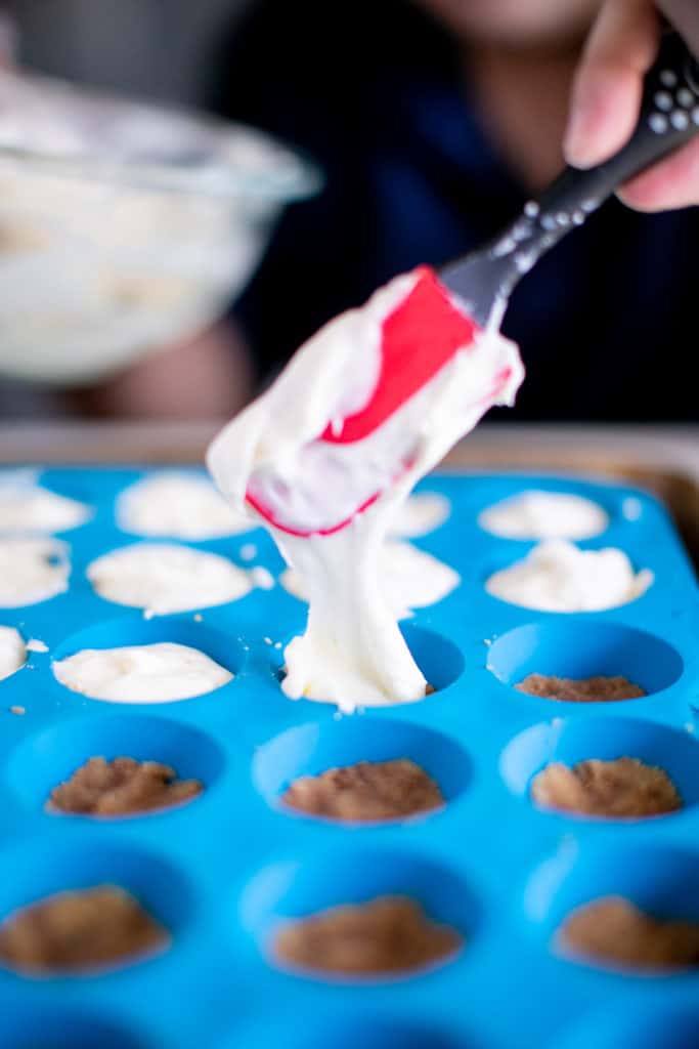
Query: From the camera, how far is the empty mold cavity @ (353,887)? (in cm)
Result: 31.1 cm
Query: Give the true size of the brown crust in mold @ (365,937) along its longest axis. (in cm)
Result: 3.3 cm
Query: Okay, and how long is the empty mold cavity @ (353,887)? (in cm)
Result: 4.3 cm
